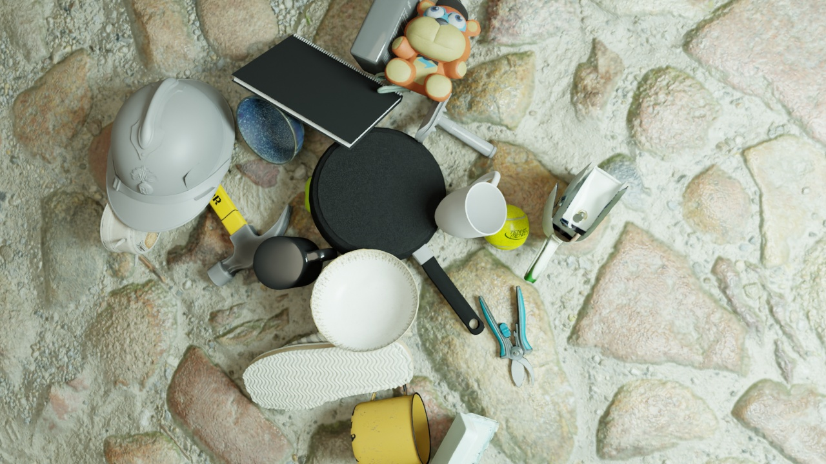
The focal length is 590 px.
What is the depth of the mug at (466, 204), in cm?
82.7
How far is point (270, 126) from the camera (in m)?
0.877
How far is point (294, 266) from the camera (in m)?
0.850
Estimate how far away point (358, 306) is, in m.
0.789
